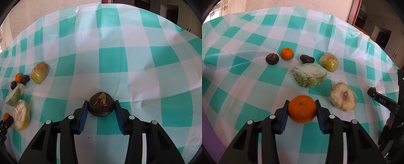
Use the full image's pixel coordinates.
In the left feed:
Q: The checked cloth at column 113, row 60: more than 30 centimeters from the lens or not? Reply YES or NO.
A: NO
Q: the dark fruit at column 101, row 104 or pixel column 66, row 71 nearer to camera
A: The dark fruit at column 101, row 104
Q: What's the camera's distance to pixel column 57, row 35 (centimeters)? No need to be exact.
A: Around 16 centimeters
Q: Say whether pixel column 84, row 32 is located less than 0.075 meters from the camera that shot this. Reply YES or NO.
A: NO
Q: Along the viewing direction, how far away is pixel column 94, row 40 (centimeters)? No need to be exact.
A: Around 16 centimeters
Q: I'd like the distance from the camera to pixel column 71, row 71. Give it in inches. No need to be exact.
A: Around 7 inches
